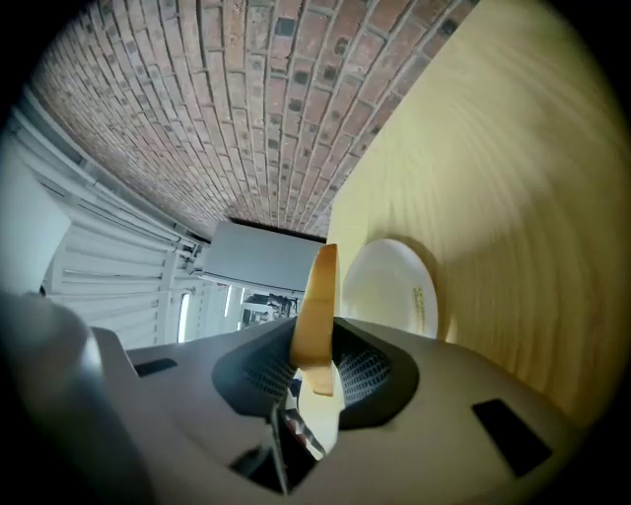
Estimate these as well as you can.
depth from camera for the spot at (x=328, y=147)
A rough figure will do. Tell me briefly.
19 inches from the camera.
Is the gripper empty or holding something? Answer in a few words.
Holding something
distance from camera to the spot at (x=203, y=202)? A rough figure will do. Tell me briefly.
Looks like 43 inches.
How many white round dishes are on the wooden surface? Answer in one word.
One
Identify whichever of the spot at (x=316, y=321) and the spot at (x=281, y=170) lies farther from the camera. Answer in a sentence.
The spot at (x=281, y=170) is further.
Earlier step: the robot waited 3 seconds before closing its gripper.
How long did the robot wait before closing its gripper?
The robot waited 3 seconds before closing its gripper.
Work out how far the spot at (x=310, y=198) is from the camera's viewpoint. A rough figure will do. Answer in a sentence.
The spot at (x=310, y=198) sits about 34 inches away.
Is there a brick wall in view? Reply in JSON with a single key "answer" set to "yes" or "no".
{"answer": "yes"}
